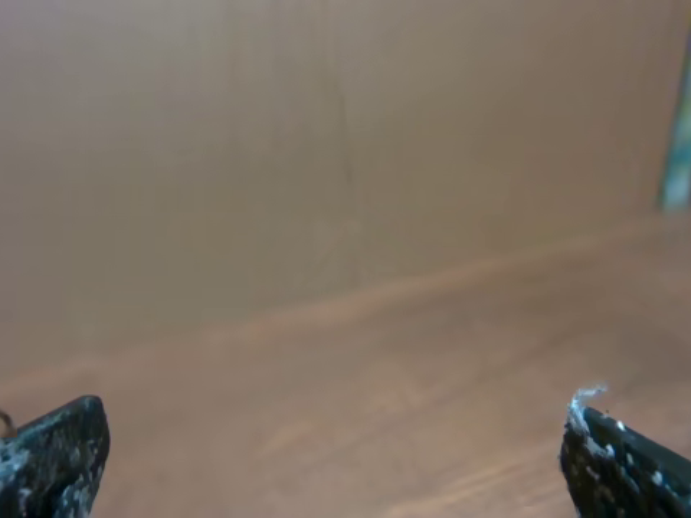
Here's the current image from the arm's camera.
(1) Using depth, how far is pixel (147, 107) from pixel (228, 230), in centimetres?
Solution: 17.7 centimetres or so.
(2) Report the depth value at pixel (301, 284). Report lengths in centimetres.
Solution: Looks like 68.4 centimetres.
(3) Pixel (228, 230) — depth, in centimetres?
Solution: It's about 62.1 centimetres away.
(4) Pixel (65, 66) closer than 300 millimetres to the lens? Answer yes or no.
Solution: no
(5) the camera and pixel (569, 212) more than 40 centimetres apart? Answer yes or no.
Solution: yes
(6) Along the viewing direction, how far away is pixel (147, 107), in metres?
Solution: That's 0.542 metres.
